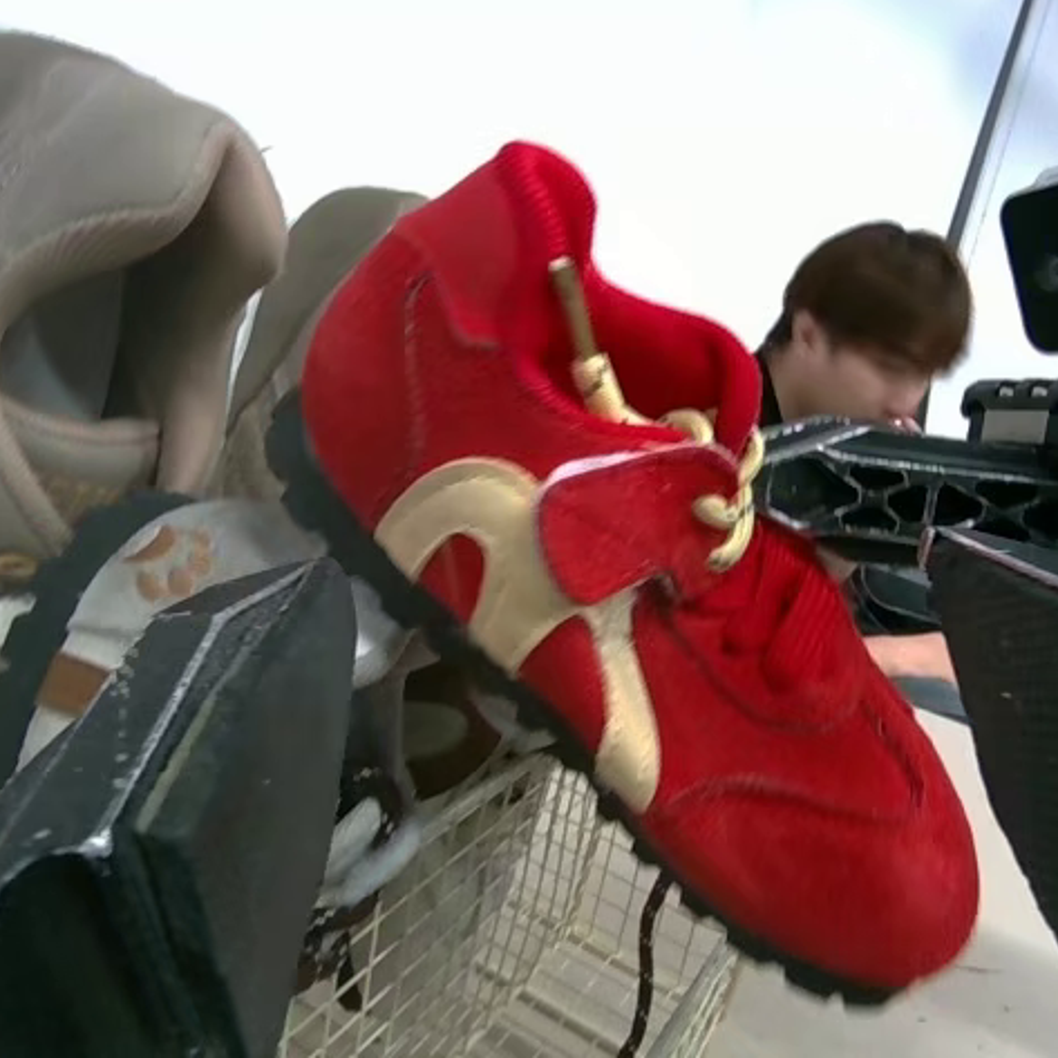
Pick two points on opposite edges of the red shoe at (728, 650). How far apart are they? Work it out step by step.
True span ~ 15.1 cm
Edge pixels: (361, 264), (974, 909)
Span in pixels = sqrt((974 - 361)**2 + (909 - 264)**2) = 890 px
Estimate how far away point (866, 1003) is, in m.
0.147
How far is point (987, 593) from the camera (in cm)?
8.7
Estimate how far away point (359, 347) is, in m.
0.148
